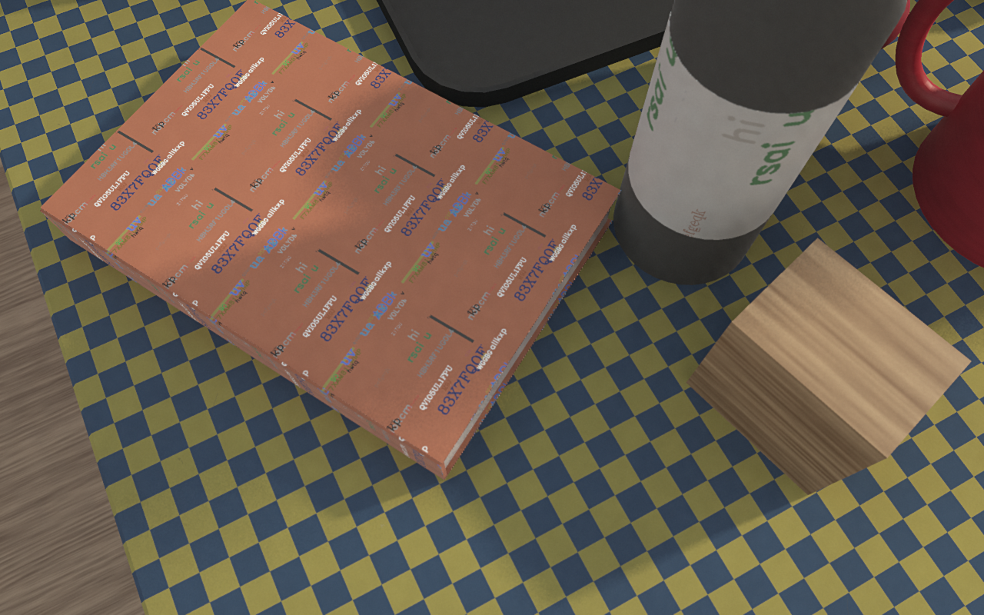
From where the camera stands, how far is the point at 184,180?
0.317 meters

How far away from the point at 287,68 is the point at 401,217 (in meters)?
0.092

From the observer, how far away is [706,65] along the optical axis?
0.719 feet

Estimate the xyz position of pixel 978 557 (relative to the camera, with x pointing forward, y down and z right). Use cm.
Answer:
(28.3, 9.2, 17.8)

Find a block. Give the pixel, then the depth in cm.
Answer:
(826,370), 24.5 cm

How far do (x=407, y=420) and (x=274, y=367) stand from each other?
0.062 metres

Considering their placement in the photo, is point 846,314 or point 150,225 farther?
point 150,225

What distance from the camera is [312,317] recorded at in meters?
0.293

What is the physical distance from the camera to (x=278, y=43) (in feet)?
1.134

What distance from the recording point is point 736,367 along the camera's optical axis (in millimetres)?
270

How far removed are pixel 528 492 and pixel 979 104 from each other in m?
0.230

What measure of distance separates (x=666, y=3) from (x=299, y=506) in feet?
0.959

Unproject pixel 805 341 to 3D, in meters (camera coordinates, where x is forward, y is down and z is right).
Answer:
(0.249, 0.011, 0.101)

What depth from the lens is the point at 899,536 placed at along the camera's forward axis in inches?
11.27

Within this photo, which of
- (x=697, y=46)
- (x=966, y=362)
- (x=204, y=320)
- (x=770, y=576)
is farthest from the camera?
(x=204, y=320)

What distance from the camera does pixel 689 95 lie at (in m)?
0.233

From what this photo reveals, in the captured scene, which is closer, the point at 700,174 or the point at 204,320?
the point at 700,174

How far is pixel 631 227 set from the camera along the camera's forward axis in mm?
315
